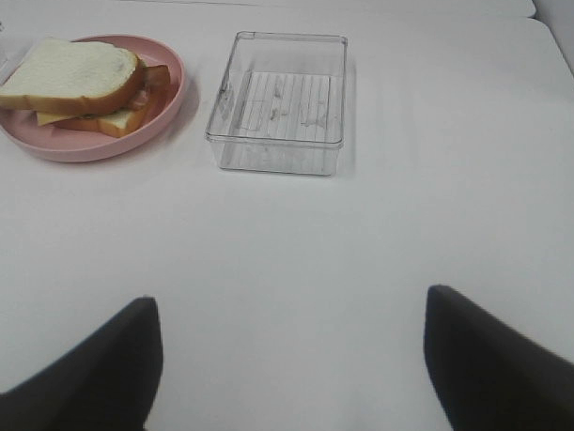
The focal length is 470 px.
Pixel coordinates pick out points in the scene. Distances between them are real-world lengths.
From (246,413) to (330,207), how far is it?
0.199m

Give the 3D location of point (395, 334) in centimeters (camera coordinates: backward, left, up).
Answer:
(-37.2, -8.5, -9.3)

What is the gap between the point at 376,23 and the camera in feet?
2.140

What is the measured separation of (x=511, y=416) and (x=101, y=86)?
19.29 inches

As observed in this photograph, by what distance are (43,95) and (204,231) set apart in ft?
0.726

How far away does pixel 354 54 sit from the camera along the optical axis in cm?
60.7

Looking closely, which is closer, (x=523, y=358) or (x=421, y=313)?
(x=523, y=358)

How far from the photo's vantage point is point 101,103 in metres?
0.479

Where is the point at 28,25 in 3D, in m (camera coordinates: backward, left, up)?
(-0.653, 0.360, 0.265)

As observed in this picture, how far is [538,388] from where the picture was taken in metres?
0.074

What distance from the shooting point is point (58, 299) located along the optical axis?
0.394 meters

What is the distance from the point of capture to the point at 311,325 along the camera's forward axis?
1.236 ft

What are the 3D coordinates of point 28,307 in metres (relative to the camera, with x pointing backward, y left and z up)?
(-0.389, 0.211, -0.075)

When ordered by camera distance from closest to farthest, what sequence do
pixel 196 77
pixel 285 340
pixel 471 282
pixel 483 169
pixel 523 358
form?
1. pixel 523 358
2. pixel 285 340
3. pixel 471 282
4. pixel 483 169
5. pixel 196 77

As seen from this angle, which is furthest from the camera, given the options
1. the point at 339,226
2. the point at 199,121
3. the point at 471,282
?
the point at 199,121

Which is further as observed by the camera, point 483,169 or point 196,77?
point 196,77

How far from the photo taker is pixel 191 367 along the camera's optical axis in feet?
1.173

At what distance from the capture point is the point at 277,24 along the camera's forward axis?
2.140 ft

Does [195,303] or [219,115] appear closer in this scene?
[195,303]

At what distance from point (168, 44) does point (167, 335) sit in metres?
0.414

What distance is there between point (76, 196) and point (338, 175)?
26.0 centimetres

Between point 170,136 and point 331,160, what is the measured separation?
7.21 inches

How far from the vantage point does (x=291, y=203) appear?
455 millimetres
